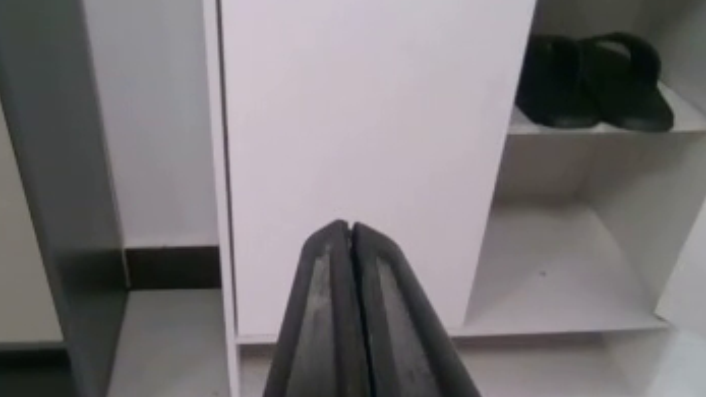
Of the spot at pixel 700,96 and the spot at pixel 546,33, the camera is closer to the spot at pixel 700,96.
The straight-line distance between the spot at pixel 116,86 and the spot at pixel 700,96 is 0.652 meters.
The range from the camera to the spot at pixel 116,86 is 0.829 meters.
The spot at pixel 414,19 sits 0.551 meters from the camera.
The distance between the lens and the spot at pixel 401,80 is 0.577 meters.
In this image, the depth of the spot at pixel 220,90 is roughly 0.558 meters.
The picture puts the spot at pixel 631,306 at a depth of 0.802 meters.
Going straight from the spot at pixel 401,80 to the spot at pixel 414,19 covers 0.050 meters.
